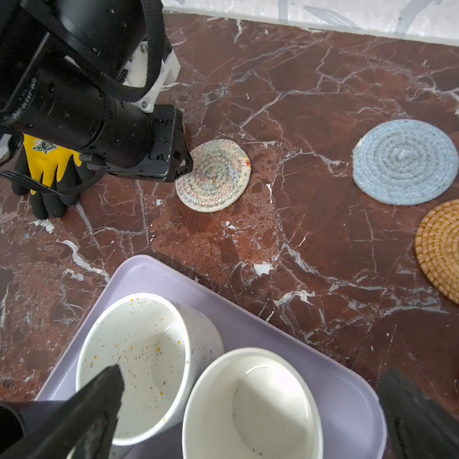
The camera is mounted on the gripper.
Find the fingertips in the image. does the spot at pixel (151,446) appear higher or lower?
lower
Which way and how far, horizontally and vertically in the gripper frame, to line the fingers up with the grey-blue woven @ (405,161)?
18 centimetres to the right; 2 centimetres up
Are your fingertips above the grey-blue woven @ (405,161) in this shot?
no
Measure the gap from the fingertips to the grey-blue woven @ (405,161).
29 centimetres
